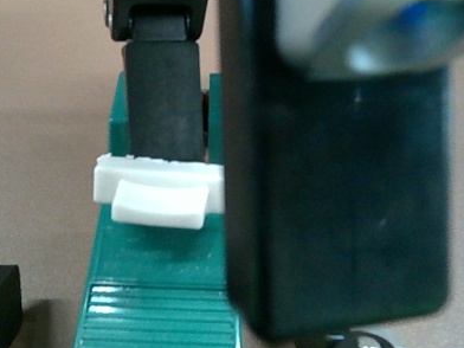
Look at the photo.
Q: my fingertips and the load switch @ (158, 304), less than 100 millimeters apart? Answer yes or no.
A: Yes
